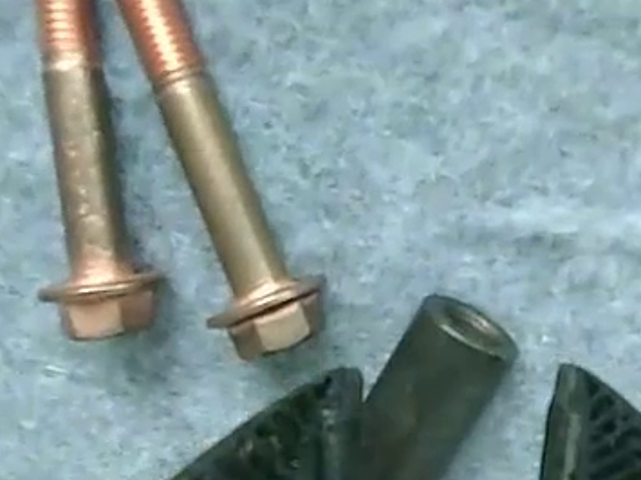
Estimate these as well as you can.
[request] Depth reading at the spot at 219,9, in mm? A rough figure will do.
[reply] Its depth is about 140mm.
[request] Depth reading at the short dark metal sleeve at 416,439, in mm? A rough figure will do.
[reply] Its depth is about 126mm.
[request] Depth reading at the spot at 83,435, in mm? A rough figure will do.
[reply] Its depth is about 165mm.
[request] Depth reading at the spot at 549,156, in mm? A rough figure will do.
[reply] Its depth is about 127mm.
[request] Depth reading at the spot at 493,217, in mm? A rough figure will do.
[reply] Its depth is about 132mm.
[request] Depth reading at the spot at 89,82, in mm? A rough figure will do.
[reply] Its depth is about 141mm.
[request] Guess how far the spot at 266,51 is from the lens. Measure in mm. A rough figure will do.
[reply] About 139mm.
[request] Estimate how far from the lens the spot at 585,212 is. Measure in mm. A rough figure will do.
[reply] Around 127mm.
